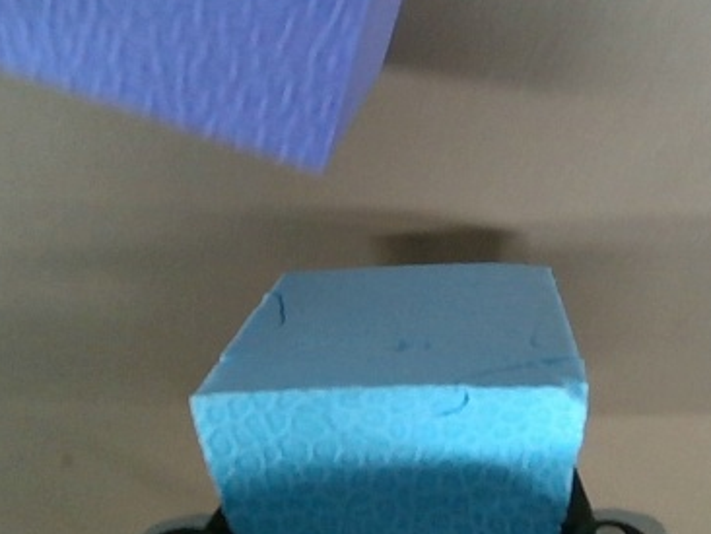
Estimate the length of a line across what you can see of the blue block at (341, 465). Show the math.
Real size ≈ 5.5 cm
Edge pixels: (210, 468), (575, 460)
Size in the image = √((575 - 210)² + (468 - 460)²) = 365 px
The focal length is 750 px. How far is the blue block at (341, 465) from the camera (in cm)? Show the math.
Distance = focal length × real size / size in the image = 750 × 5.5 / 365 = 11.3 cm
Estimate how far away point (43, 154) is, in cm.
20.1
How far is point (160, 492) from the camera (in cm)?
25.6
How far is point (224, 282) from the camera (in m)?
0.216
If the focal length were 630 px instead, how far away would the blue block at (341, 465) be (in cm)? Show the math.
Distance = focal length × real size / size in the image = 630 × 5.5 / 365 = 9.5 cm
